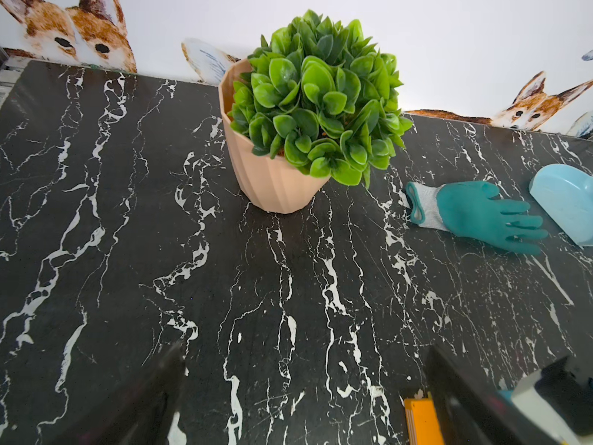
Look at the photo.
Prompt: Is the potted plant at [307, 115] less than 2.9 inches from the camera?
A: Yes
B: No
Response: B

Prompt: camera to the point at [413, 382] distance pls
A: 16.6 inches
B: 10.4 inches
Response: B

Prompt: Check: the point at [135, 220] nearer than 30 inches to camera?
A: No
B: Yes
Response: B

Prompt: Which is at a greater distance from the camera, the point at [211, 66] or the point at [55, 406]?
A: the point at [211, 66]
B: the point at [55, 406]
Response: A

